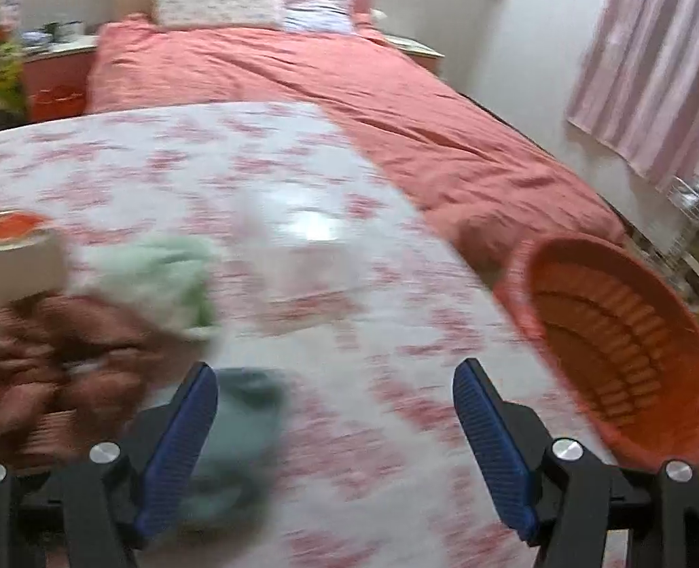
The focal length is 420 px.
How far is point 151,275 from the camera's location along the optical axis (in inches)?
7.56

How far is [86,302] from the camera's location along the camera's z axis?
16.6 cm

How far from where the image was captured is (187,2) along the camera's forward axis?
155.1 cm

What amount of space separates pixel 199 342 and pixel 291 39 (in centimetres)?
192.1

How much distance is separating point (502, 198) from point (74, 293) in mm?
926

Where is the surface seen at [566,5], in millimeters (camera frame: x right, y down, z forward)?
(1465, -1825, 2038)

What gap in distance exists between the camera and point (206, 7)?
5.253ft

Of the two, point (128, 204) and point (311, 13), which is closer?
point (128, 204)

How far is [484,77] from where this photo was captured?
2.850 m

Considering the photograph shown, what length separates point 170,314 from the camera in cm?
18.6

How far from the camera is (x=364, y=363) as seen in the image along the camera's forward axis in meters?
0.223

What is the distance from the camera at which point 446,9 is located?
244.7 cm

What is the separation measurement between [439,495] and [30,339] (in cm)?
19.4

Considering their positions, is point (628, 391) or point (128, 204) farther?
point (628, 391)

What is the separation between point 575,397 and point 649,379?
0.841ft

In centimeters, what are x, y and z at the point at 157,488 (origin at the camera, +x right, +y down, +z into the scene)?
(-3.7, 4.0, 6.9)

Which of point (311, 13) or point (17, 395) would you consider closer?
point (17, 395)
